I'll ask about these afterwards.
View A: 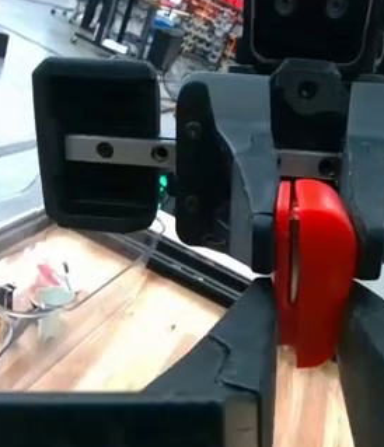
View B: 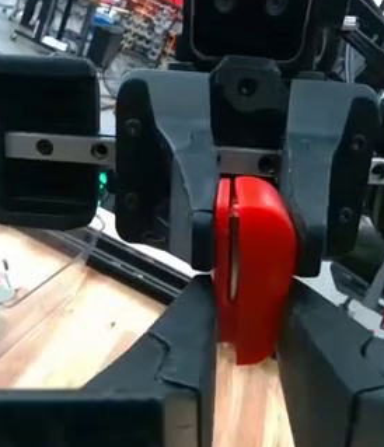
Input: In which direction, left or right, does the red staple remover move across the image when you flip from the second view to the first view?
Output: right
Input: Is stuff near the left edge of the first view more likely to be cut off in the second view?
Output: yes
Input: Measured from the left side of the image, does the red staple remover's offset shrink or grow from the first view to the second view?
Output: shrink
